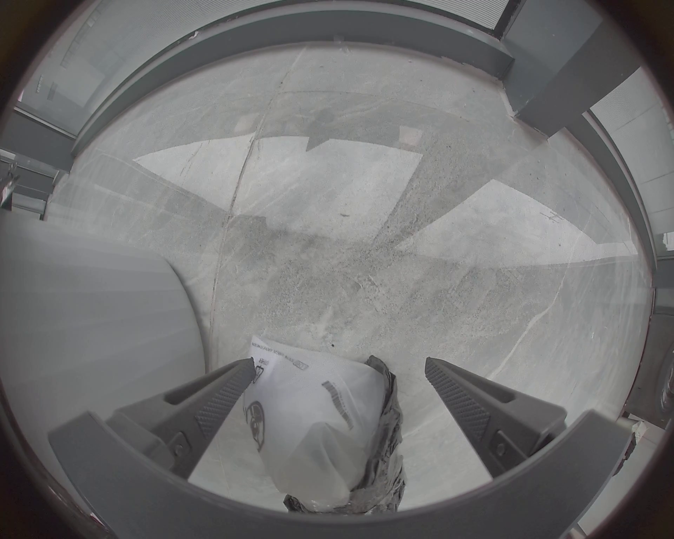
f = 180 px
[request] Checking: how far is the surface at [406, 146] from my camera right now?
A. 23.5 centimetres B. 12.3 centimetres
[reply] B.
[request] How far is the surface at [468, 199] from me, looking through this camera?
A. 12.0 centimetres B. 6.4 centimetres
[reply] A.
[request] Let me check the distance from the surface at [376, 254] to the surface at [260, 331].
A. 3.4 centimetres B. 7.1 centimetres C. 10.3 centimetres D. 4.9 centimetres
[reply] C.
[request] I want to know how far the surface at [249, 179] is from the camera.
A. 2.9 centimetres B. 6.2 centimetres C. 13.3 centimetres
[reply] C.
